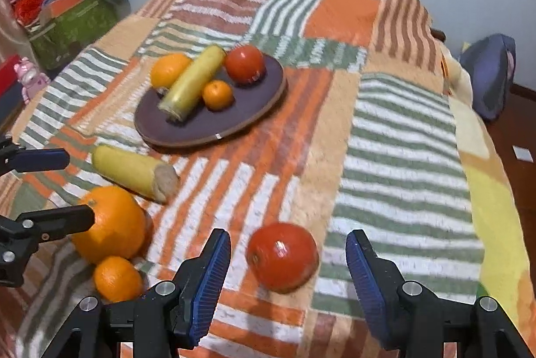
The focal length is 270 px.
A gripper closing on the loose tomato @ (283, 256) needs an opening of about 4.3cm.
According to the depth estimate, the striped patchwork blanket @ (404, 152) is 24.4cm from the camera.
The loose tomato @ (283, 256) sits 15.3cm from the camera.
